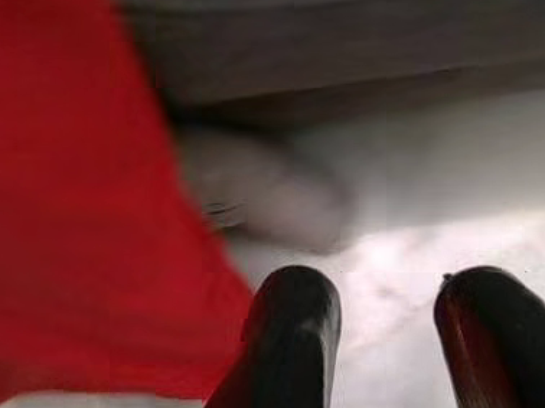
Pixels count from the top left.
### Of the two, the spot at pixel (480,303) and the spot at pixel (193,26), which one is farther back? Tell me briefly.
The spot at pixel (193,26), I'd say.

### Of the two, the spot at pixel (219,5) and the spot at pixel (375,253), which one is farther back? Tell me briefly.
The spot at pixel (375,253), I'd say.

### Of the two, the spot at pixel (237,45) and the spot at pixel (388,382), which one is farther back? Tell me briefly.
The spot at pixel (388,382), I'd say.

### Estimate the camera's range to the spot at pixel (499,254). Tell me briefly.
It's 606 millimetres away.

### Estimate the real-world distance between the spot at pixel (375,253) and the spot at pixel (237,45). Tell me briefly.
356 millimetres

